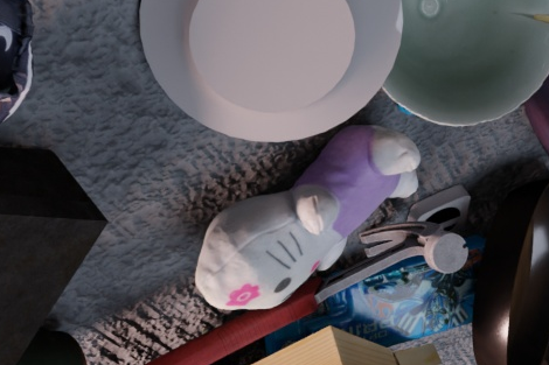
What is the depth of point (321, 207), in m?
0.848
